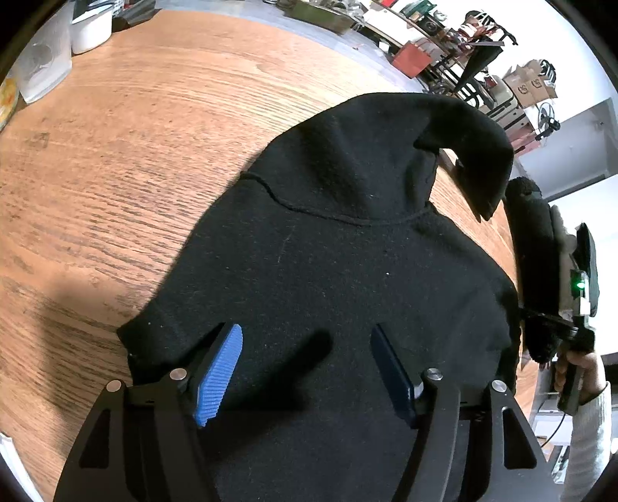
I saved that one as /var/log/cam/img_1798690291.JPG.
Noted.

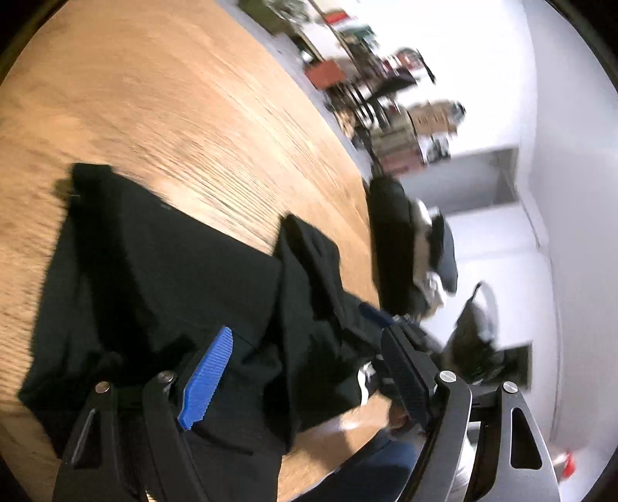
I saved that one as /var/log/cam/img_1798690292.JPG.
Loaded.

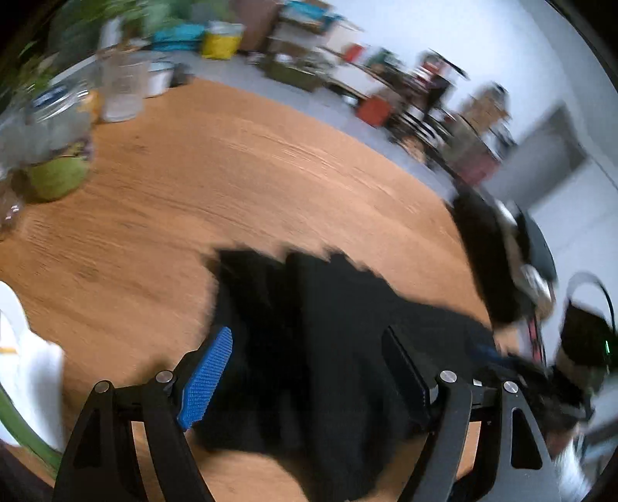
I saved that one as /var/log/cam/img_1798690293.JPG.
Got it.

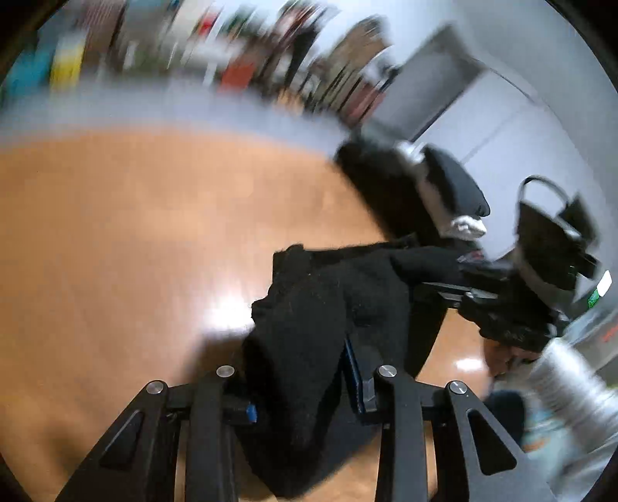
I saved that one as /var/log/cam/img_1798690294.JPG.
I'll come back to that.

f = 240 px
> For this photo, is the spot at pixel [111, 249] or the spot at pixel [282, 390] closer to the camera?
It looks like the spot at pixel [282, 390] is nearer.
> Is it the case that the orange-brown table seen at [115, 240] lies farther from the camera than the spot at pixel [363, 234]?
no
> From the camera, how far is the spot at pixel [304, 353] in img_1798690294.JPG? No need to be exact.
Roughly 96 mm.
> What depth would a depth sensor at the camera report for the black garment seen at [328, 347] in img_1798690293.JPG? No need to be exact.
About 193 mm.
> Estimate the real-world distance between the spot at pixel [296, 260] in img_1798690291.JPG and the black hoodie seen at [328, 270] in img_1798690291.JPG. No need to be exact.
I get 22 mm.
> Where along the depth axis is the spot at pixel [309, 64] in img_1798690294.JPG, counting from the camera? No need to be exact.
1770 mm, roughly.
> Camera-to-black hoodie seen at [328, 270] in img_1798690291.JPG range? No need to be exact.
Close to 148 mm.
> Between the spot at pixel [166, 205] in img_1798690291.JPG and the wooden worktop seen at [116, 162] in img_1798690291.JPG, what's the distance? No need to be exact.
approx 56 mm
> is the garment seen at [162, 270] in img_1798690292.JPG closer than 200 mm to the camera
yes
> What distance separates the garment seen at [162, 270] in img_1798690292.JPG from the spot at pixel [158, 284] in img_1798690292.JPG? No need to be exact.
Somewhere around 8 mm.
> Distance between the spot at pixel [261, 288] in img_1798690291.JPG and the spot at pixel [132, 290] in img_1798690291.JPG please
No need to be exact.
approx 75 mm
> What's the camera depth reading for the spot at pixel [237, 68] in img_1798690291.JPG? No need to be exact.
Looks like 168 mm.
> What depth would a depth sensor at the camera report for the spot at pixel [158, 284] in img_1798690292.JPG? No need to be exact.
112 mm.
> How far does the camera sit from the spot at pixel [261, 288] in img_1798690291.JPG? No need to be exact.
Approximately 132 mm.
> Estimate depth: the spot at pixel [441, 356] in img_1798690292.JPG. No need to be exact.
I'd estimate 163 mm.
